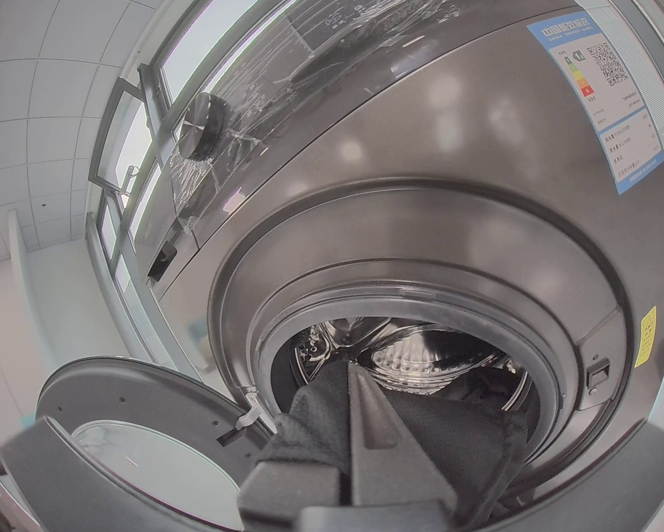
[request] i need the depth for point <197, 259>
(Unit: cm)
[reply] 20.6 centimeters
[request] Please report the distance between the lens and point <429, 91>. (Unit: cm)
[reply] 8.7 centimeters
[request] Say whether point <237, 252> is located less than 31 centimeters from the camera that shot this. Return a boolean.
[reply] true
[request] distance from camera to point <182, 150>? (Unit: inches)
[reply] 5.8 inches
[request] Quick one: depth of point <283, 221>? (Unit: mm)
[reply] 157 millimeters
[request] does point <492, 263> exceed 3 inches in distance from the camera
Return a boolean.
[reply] true
